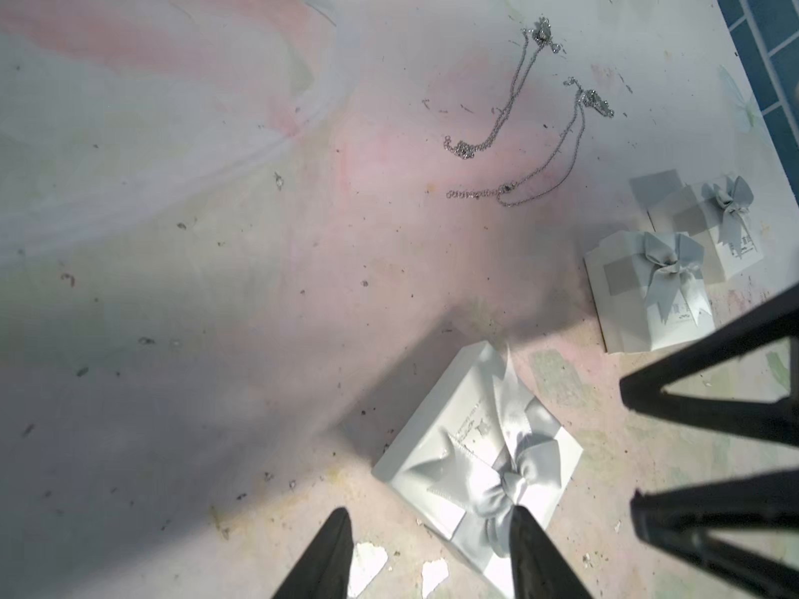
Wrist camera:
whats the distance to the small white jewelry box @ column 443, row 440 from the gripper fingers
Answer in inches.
1.7 in.
